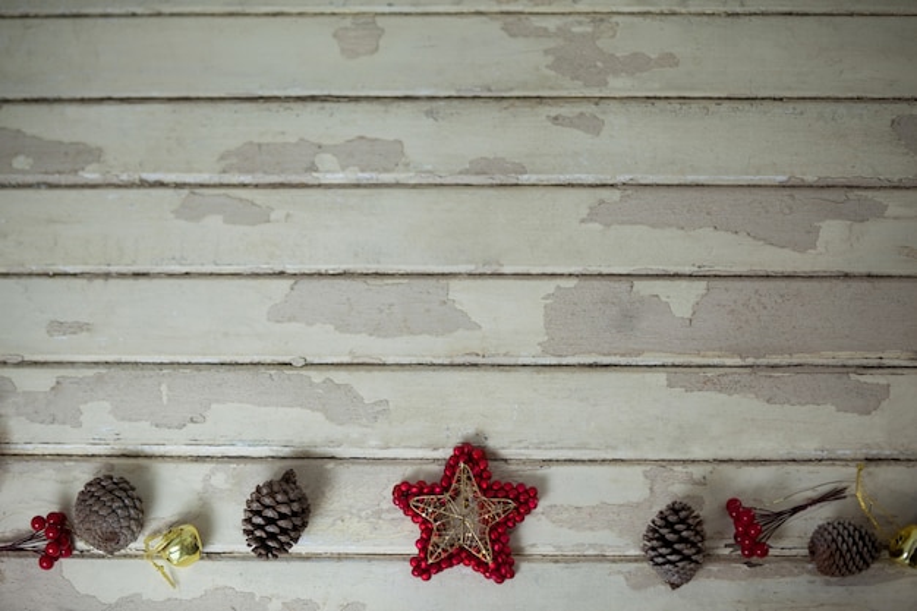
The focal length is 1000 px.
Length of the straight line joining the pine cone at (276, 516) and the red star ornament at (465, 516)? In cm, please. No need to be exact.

I get 12 centimeters.

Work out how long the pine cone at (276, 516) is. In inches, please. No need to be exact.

I'd put the pine cone at (276, 516) at 2 inches.

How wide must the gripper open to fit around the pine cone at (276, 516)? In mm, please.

The pine cone at (276, 516): about 40 millimeters.

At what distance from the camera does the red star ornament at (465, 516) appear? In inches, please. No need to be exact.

It's about 26 inches away.

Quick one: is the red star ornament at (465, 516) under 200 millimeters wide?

yep

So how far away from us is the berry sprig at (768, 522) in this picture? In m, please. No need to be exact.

It's roughly 0.66 meters from the lens.

